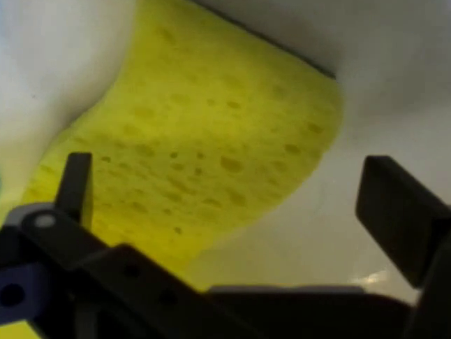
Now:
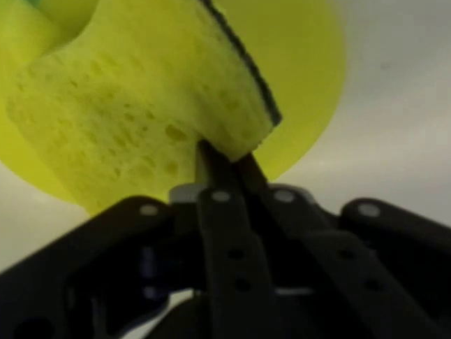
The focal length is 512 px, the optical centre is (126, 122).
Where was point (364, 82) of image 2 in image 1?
out of view
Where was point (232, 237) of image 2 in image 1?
on the gripper
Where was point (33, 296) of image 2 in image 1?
on the gripper
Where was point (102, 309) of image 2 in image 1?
on the gripper
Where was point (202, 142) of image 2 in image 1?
moved
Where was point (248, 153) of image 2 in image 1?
on the gripper
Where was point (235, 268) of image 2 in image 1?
on the gripper
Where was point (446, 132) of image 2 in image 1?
out of view
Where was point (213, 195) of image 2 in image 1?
on the gripper
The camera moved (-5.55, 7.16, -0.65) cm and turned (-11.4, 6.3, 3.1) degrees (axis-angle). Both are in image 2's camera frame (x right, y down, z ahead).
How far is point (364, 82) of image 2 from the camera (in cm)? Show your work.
Same point in image 1: out of view, so can't triangulate
Depth by eye ≈ 27.0 cm
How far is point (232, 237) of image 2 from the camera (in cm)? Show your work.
Same point in image 1: it moves with the camera, so can't triangulate
Depth by eye ≈ 10.2 cm
